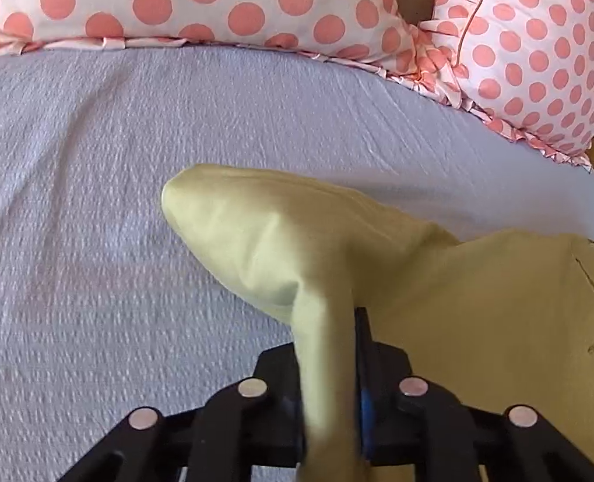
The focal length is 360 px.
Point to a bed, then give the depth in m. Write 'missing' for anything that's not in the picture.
(43, 201), 0.133 meters

